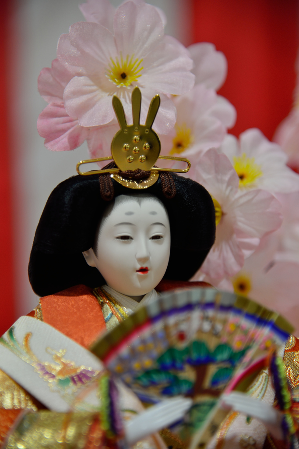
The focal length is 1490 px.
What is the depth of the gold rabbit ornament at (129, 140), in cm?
65.5
